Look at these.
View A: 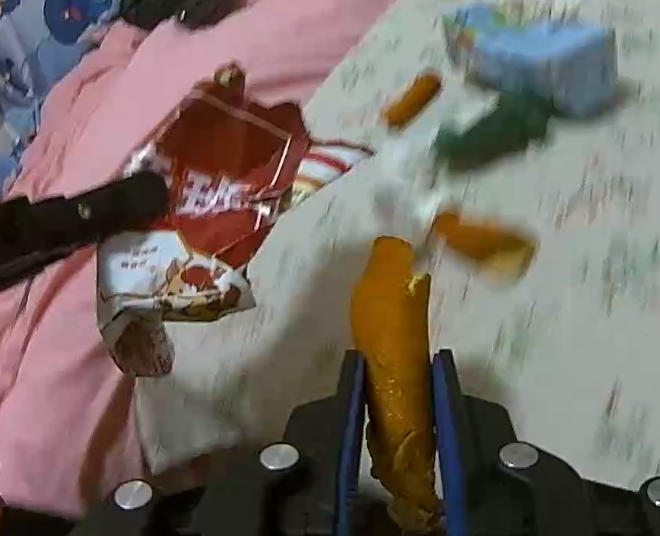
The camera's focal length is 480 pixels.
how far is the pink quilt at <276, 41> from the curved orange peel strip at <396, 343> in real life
0.475 meters

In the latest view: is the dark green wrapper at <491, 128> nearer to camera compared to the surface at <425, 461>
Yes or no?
no

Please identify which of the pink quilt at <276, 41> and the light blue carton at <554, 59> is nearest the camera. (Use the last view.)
the light blue carton

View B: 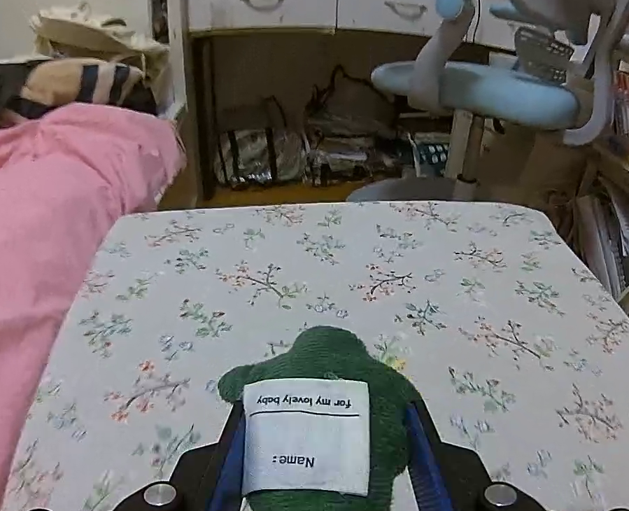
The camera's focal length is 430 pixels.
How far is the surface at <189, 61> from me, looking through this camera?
1.089 meters

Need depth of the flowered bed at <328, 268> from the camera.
0.383 meters

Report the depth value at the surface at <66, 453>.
0.210 meters

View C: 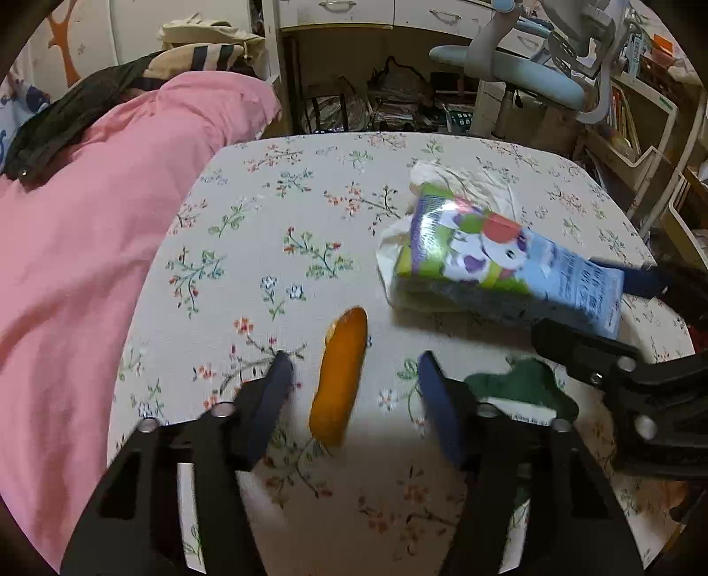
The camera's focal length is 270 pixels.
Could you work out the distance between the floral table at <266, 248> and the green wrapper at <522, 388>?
0.160 meters

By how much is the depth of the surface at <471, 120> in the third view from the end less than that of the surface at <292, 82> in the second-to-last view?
1.371 meters

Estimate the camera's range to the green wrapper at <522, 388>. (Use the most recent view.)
0.093 meters

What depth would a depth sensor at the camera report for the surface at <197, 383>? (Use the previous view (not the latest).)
0.269 meters

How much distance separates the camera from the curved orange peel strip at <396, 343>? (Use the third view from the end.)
0.113 meters

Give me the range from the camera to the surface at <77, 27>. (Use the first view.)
1.243 meters

